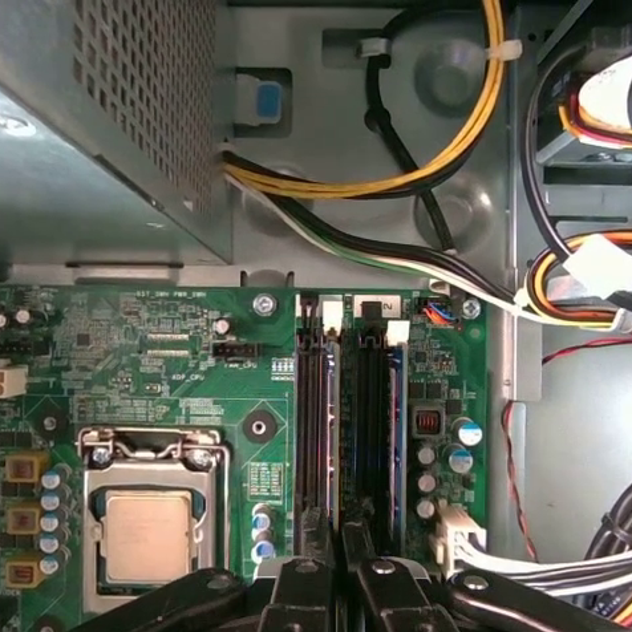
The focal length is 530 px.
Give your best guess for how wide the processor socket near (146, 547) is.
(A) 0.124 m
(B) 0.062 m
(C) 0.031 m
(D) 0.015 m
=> (C) 0.031 m
